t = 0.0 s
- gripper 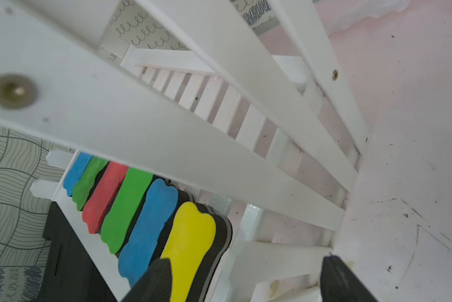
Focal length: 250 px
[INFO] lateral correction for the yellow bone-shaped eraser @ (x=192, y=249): left
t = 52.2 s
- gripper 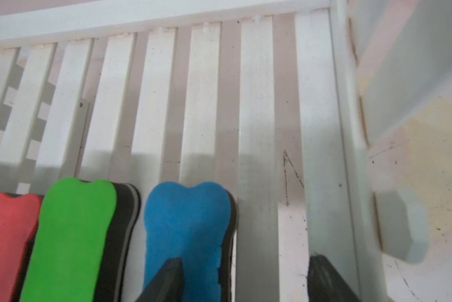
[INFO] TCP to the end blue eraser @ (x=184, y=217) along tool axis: 1 centimetre
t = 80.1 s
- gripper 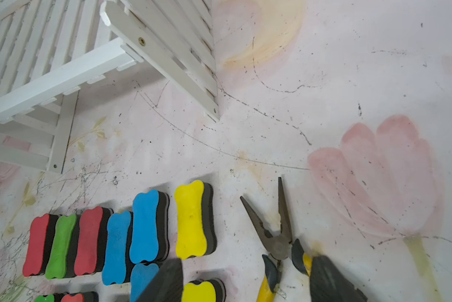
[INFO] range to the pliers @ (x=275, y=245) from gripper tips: 14 centimetres
